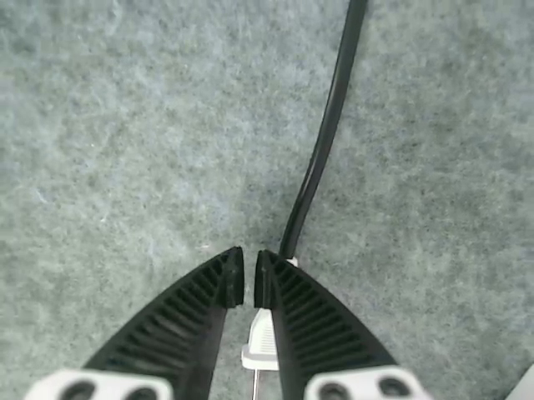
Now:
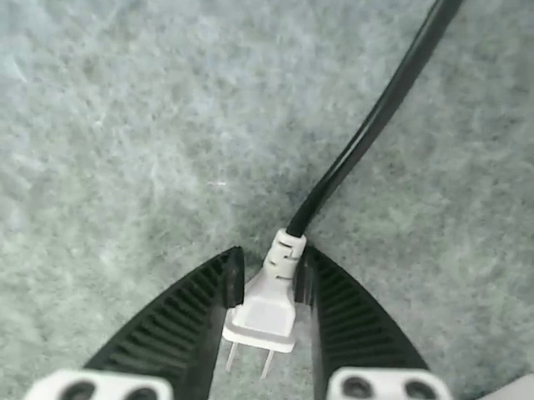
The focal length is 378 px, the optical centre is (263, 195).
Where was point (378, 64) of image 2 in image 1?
[299, 128]
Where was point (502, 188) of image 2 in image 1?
[429, 196]
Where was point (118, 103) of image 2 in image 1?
[116, 202]
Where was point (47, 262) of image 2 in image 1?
[71, 358]
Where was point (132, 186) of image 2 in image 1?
[135, 267]
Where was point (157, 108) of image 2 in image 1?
[146, 199]
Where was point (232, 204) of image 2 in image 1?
hidden
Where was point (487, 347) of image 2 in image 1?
[484, 345]
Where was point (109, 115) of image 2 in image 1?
[110, 213]
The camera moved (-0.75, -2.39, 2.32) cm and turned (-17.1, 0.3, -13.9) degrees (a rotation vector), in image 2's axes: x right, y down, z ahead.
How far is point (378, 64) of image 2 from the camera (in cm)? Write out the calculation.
Match in image 1: (299, 128)
Lens distortion: small
With the camera's turn undone = (299, 128) rotated by (17.1, -0.3, 13.9) degrees = (332, 15)
Shift in y = 15 − 64 = -49 px
Pixels from centre = 15 − 195 = -180 px
Depth = (focal length × move down − pixels from centre × move ahead) ÷ shift = (378 × (-2.39) − (-180) × 2.32) ÷ (-49) = (-903.42 − (-417.6)) ÷ (-49) = -485.82 ÷ (-49) = 9.9 cm
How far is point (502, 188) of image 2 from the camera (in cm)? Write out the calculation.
Match in image 1: (429, 196)
Lens distortion: small
With the camera's turn undone = (429, 196) rotated by (17.1, -0.3, 13.9) degrees = (440, 123)
Shift in y = 123 − 188 = -65 px
Pixels from centre = 123 − 195 = -72 px
Depth = (focal length × move down − pixels from centre × move ahead) ÷ shift = (378 × (-2.39) − (-72) × 2.32) ÷ (-65) = (-903.42 − (-167.04)) ÷ (-65) = -736.38 ÷ (-65) = 11.3 cm
